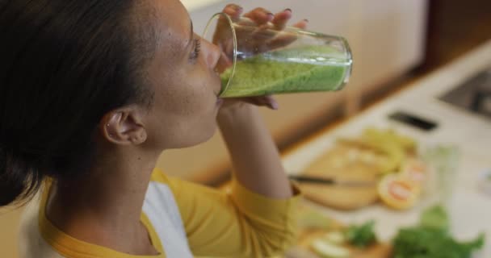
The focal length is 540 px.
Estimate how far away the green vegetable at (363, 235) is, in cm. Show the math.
Edge pixels: (345, 235), (376, 235)
Real size ≈ 6.2 cm
Size in the image = 376 - 345 = 31 px
Depth = focal length * real size / size in the image = 540 * 6.2 / 31 = 108.0 cm
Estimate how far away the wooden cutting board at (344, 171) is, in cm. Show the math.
Edge pixels: (301, 172), (377, 172)
Real size ≈ 18.7 cm
Size in the image = 377 - 301 = 76 px
Depth = focal length * real size / size in the image = 540 * 18.7 / 76 = 132.9 cm
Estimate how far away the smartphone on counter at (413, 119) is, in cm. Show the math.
Edge pixels: (390, 113), (436, 128)
Real size ≈ 13.6 cm
Size in the image = sqrt((436 - 390)^2 + (128 - 113)^2) = 48 px
Depth = focal length * real size / size in the image = 540 * 13.6 / 48 = 153.0 cm
